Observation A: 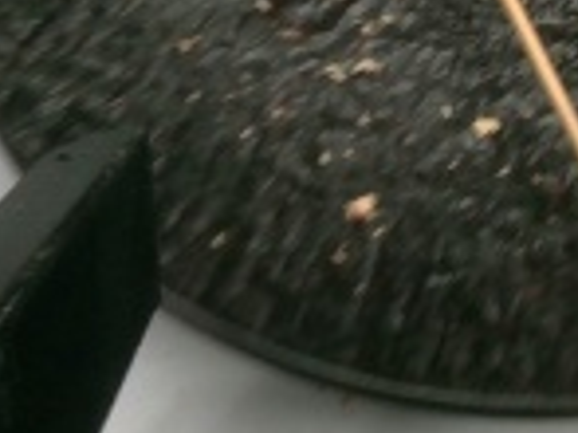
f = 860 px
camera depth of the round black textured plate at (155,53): 15.6 centimeters
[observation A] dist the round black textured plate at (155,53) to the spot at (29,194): 7.8 centimeters
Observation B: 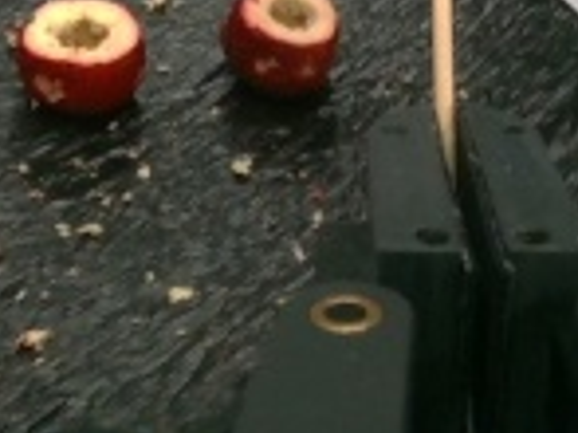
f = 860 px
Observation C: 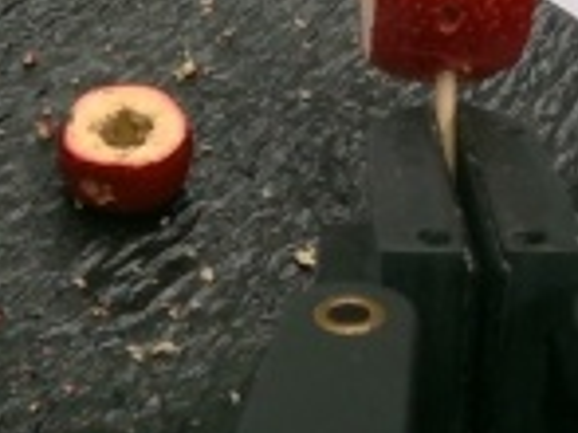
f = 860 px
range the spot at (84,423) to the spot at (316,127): 9.5 centimeters
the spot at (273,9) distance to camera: 24.4 centimeters
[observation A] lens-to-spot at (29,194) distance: 8.4 centimeters
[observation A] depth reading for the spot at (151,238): 10.0 centimeters
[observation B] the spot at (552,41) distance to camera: 23.2 centimeters
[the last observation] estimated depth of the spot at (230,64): 23.1 centimeters
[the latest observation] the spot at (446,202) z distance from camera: 8.5 centimeters
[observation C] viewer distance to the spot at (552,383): 7.8 centimeters
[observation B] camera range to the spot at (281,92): 21.6 centimeters
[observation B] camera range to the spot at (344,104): 22.2 centimeters
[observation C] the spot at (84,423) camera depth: 16.3 centimeters
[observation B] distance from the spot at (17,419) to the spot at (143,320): 3.1 centimeters
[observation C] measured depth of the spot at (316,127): 22.1 centimeters
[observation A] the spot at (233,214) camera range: 14.2 centimeters
